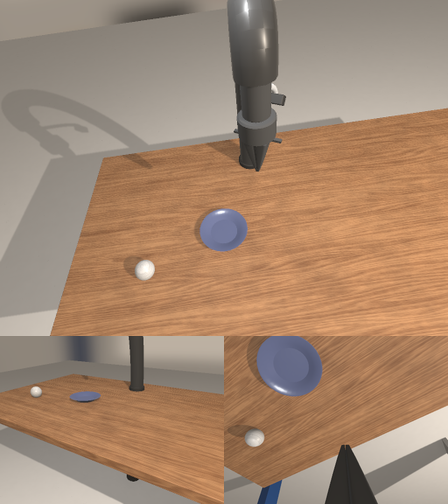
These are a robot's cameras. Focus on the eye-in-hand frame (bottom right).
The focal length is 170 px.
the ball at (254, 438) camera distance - 19.6 inches
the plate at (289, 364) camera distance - 16.0 inches
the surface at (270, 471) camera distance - 27.1 inches
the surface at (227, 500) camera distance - 83.7 inches
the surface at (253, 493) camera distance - 80.9 inches
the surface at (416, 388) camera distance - 18.5 inches
